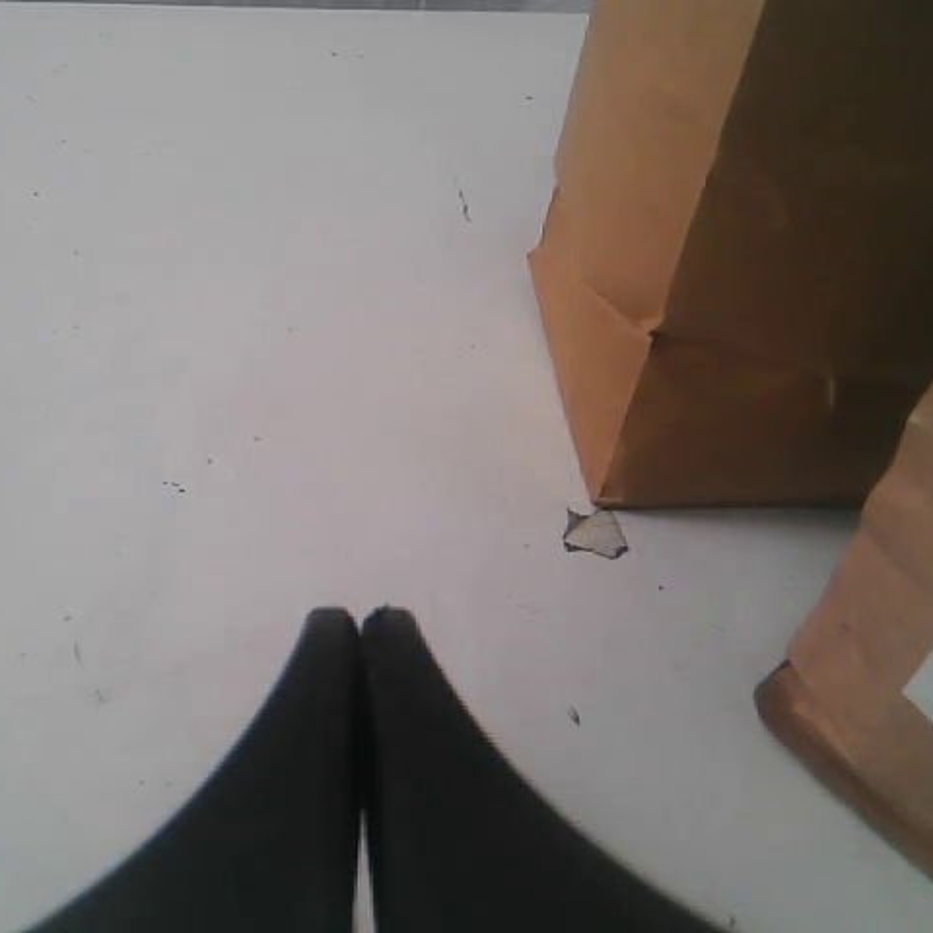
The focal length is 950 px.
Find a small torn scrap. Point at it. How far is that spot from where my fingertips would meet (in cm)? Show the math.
Where the fingertips would meet: at (358, 678), depth ≈ 12.0 cm
Small torn scrap: at (595, 535), depth ≈ 31.3 cm
Ahead = object depth - fingertip depth = 31.3 - 12.0 = 19.3 cm
Right of the fingertips ≈ 8.0 cm
Down from the fingertips ≈ 0.5 cm
Distance = sqrt(ahead^2 + right^2 + down^2) = sqrt(19.3^2 + 8.0^2 + 0.5^2) = 20.9 cm
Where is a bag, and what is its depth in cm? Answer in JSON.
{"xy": [747, 255], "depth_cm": 25.5}
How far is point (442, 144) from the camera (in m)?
0.518
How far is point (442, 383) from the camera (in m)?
0.369
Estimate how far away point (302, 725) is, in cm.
8.7
